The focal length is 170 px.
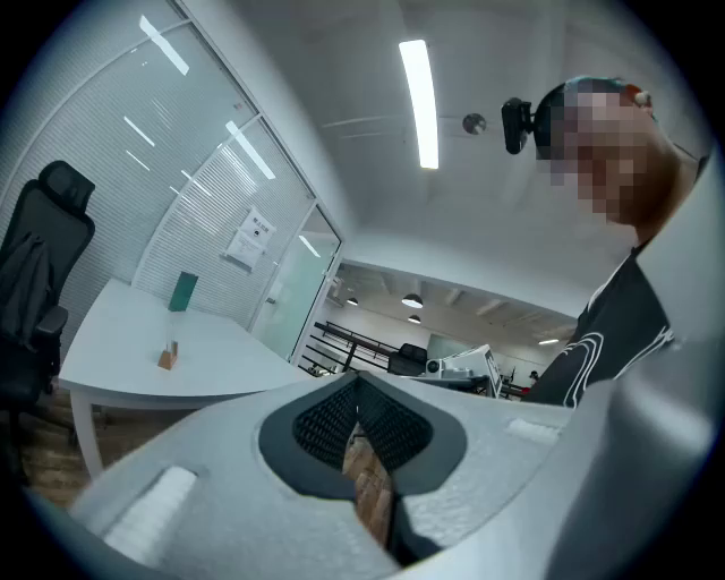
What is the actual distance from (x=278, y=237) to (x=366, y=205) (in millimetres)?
2058

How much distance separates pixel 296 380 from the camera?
2.647 feet

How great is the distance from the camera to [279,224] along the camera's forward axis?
63.84 inches

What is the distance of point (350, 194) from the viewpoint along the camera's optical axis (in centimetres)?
259.5

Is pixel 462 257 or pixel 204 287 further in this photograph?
pixel 462 257

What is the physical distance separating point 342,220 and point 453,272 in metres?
1.82

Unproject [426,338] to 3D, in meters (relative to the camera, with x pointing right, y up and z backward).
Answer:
(2.375, -1.861, -5.725)

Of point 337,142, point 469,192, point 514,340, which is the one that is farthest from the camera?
point 514,340

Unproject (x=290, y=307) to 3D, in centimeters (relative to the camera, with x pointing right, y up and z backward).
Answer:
(-89.8, -27.8, -211.1)

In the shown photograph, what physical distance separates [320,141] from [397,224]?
1.72 metres

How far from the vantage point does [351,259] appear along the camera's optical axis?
9.082 feet

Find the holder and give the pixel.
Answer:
[169, 358]

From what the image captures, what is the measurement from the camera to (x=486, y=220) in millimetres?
2264

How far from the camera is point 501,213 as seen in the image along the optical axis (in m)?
2.21

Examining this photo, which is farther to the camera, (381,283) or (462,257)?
(381,283)

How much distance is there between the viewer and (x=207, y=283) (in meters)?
1.10

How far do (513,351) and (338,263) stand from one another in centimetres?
682.1

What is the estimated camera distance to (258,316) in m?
1.66
